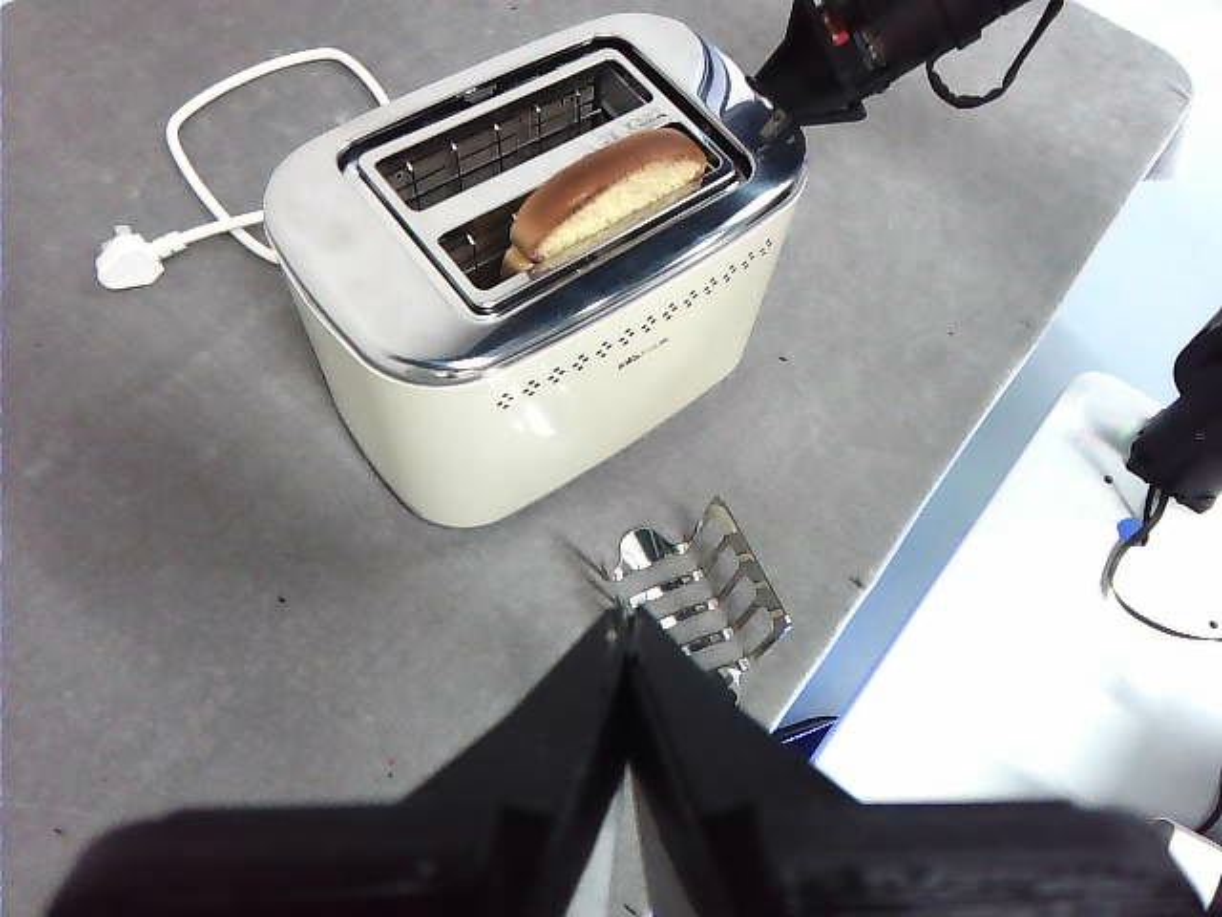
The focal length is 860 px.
**Question:** Ignore everything else; how wide is the bread seen at column 625, row 180 (m)?
**Answer:** around 0.037 metres

**Question:** Estimate how far the bread seen at column 625, row 180 lies from the brown crust seen at column 566, row 191 in the physical scene. (Unit: m)
**Answer:** around 0.028 metres

